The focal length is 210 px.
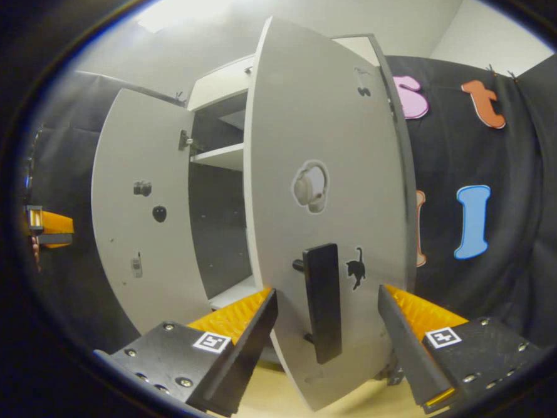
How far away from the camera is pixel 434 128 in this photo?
1.559 feet

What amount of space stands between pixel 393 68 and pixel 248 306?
3.070 feet

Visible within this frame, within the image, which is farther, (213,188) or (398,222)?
(213,188)

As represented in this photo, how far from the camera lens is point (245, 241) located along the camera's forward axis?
2.495 ft

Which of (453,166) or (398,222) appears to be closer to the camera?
(398,222)

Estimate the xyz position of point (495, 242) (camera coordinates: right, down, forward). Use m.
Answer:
(0.745, 0.147, 0.388)

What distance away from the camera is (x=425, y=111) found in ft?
1.580

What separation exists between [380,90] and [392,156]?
0.477 ft

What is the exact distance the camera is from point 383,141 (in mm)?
247

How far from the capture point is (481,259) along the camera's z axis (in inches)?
16.66

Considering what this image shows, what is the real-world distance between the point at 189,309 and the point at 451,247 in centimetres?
83.5

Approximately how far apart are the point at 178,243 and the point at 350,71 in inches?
20.90

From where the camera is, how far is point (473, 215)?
0.433 m

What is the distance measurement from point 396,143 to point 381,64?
21.3 centimetres

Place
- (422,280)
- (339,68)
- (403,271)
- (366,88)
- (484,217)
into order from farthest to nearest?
1. (422,280)
2. (484,217)
3. (403,271)
4. (366,88)
5. (339,68)

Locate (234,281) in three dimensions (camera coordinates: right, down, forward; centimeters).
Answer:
(-16.6, 28.4, 65.8)

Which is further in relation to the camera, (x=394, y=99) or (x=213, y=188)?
(x=213, y=188)

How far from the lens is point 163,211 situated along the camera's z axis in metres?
0.422

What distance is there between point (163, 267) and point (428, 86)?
41.64 inches

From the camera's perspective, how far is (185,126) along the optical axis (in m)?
0.466

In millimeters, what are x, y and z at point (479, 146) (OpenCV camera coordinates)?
(661, -251, 393)

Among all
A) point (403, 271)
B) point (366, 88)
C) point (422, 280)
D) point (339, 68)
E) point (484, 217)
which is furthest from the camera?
point (422, 280)

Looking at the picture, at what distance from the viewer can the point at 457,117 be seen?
0.423 meters
